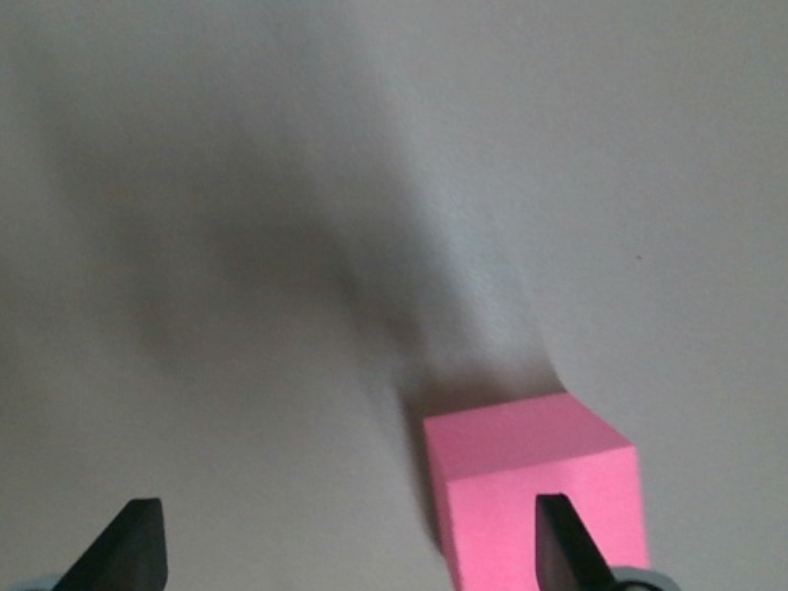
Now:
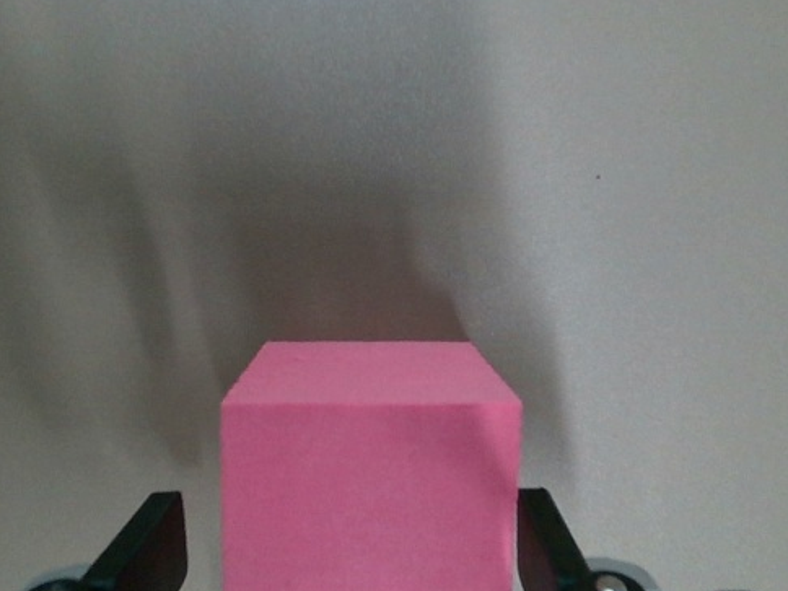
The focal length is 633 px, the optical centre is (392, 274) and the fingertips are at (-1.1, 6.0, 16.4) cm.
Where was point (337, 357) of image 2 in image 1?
[486, 426]
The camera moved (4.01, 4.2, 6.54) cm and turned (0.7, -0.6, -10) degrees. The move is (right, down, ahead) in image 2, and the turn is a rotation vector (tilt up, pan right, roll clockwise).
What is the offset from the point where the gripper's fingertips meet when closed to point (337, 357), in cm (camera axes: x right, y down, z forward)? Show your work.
In image 1: (486, 426)
Lens distortion: small
With the camera's turn undone = (486, 426) rotated by (-0.7, 0.6, 10) degrees = (464, 449)
Parallax in x = 464 − 337 = 127 px
Pixels from centre = 464 − 392 = 72 px
Depth = (focal length × move right − pixels from centre × move ahead) / parallax = (633 × 4.01 − 72 × 6.54) / 127 = (2538.33 − 470.88) / 127 = 2067.45 / 127 = 16.3 cm
Right of the camera = (x − centre x) × depth / focal length = (337 − 392) × 16.3 / 633 = -1.4 cm
Down from the camera = (y − centre y) × depth / focal length = (357 − 274) × 16.3 / 633 = 2.1 cm
Offset = (right, down, depth) − fingertips = (-1.4, 2.1, 16.3) − (-1.1, 6.0, 16.4) = (-0.3, -3.9, -0.1) cm
Between the fingers? no
